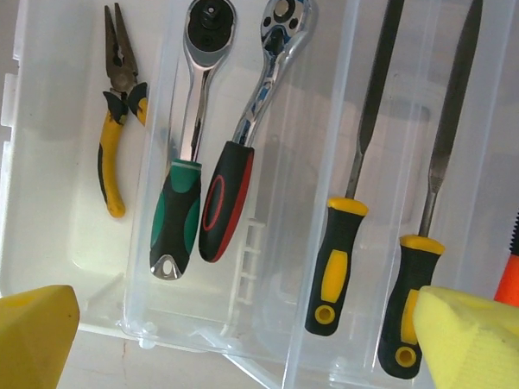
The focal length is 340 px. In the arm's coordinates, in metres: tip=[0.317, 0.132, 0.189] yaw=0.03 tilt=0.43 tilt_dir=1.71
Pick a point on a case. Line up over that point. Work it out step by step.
Case: pixel (61, 251)
Spot straight below the gripper: (254, 216)
Gap right in the image ≈ -0.157 m
Gap up in the image ≈ -0.031 m
Image right, in the arm's axes = (cos(yaw), sin(yaw)) = (cos(0.03), sin(0.03)) = (1.000, 0.030)
Image up, in the arm's axes = (-sin(yaw), cos(yaw)) = (-0.030, 1.000)
Move = gap right · image right + gap up · image up = -0.157 · (1.000, 0.030) + (-0.031) · (-0.030, 1.000) = (-0.156, -0.036) m
New position = tip + move = (0.317, 0.132) + (-0.156, -0.036) = (0.161, 0.096) m
Length of the move = √((-0.156)² + (-0.036)²) = 0.160 m
Lined up to begin with (within 0.02 m)? 0.160 ≥ 0.02, so no
